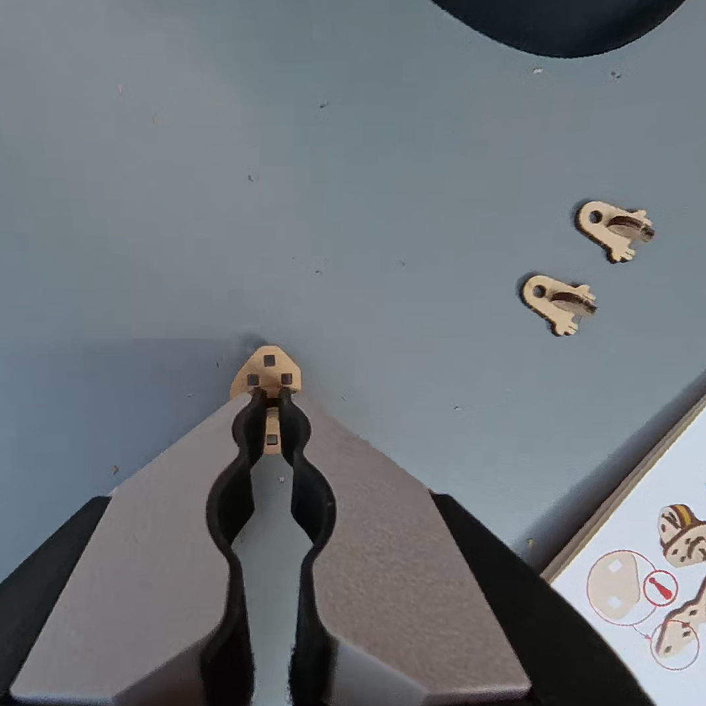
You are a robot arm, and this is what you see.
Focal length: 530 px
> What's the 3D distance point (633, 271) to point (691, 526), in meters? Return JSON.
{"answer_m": 0.079}
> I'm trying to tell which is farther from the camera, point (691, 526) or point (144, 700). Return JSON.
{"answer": "point (691, 526)"}
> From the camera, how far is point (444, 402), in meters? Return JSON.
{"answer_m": 0.173}
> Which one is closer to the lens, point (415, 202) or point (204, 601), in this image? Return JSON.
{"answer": "point (204, 601)"}
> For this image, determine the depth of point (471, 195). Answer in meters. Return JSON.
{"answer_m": 0.182}
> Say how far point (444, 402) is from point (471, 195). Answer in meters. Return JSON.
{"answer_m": 0.064}
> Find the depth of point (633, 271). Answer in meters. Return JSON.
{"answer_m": 0.184}
